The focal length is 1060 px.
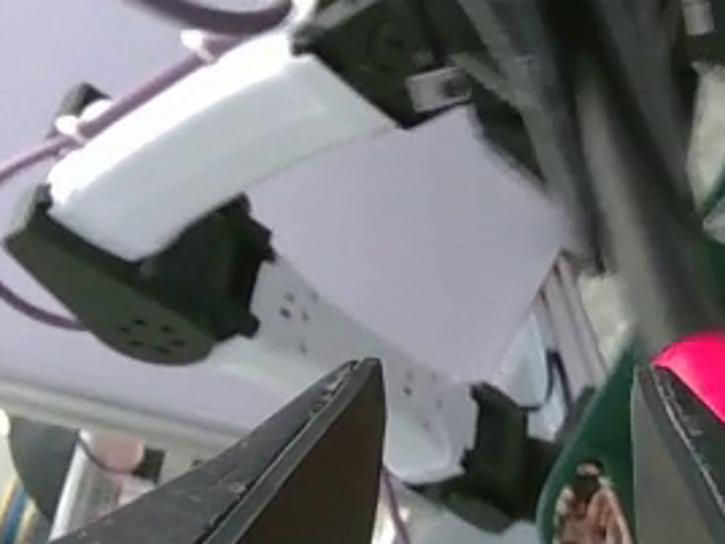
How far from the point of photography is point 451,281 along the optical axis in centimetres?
103.1

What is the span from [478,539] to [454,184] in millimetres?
331

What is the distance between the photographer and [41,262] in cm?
53.2

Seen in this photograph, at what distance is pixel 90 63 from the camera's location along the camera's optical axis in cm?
89.4

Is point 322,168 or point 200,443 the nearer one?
point 322,168

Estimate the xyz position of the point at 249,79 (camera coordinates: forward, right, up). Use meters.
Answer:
(0.433, -0.044, 0.077)

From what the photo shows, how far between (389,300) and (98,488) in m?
0.419

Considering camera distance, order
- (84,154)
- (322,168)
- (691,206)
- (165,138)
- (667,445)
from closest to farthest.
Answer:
(667,445) < (691,206) < (165,138) < (84,154) < (322,168)

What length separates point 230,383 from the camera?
1.051 meters

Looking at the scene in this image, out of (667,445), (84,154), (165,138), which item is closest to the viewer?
(667,445)

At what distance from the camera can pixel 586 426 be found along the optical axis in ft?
2.137

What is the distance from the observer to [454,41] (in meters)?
0.257

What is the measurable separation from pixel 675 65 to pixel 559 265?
2.530 ft

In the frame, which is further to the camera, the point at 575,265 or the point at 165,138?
the point at 575,265

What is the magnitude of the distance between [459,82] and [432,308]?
0.783m

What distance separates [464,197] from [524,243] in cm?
7.8

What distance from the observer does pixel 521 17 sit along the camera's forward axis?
217 millimetres

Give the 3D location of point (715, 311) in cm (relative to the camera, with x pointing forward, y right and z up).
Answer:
(17.9, 6.2, -0.7)

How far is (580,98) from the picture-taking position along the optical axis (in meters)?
0.212

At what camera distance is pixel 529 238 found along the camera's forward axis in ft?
3.305

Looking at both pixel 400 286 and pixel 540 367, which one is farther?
pixel 400 286

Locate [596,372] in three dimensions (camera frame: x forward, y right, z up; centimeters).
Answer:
(85.5, 19.2, -8.3)

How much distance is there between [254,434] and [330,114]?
0.329 meters
